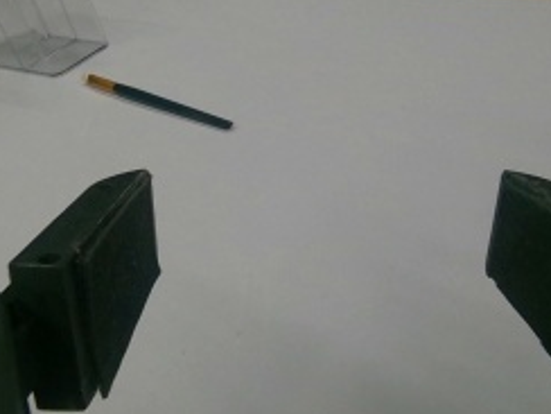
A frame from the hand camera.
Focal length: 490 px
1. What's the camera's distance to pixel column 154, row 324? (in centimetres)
The depth is 18.9 cm.
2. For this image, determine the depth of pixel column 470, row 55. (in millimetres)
Close to 299 mm.
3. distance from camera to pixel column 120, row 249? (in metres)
Roughly 0.084 m.
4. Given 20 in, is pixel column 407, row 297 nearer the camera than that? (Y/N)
Y
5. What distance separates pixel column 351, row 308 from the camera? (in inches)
7.1 in, roughly.
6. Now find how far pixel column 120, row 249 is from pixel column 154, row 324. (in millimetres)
I get 112 mm.
